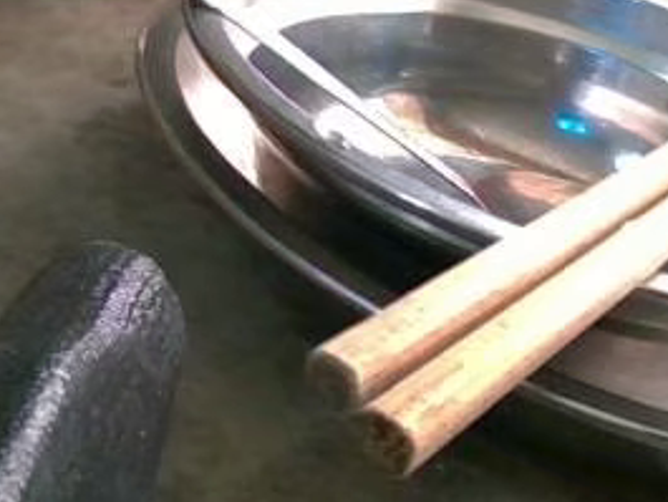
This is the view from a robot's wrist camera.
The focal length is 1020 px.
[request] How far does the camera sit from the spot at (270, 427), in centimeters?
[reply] 15.2 cm
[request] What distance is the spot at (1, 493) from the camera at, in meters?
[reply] 0.062 m
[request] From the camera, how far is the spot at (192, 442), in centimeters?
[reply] 14.5 cm
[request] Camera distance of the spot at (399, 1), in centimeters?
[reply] 22.9 cm
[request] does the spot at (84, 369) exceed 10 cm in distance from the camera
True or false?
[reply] False
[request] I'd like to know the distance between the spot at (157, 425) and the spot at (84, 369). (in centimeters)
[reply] 1.5 cm
